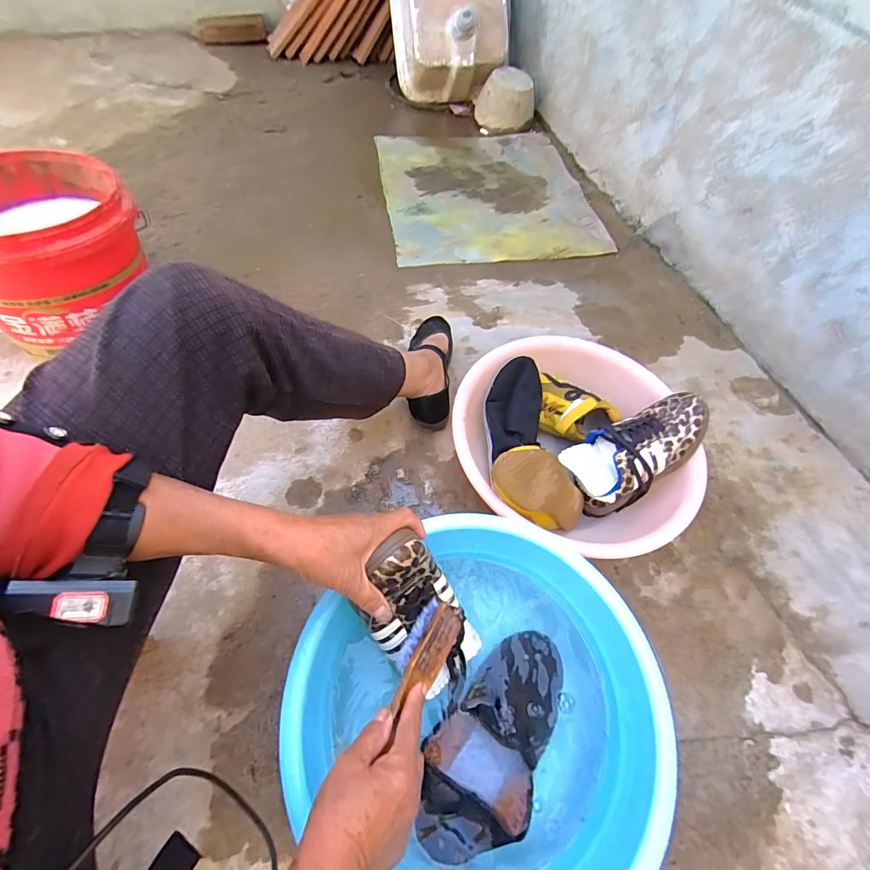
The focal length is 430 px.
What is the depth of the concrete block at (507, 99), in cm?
135.9
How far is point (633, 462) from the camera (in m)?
0.613
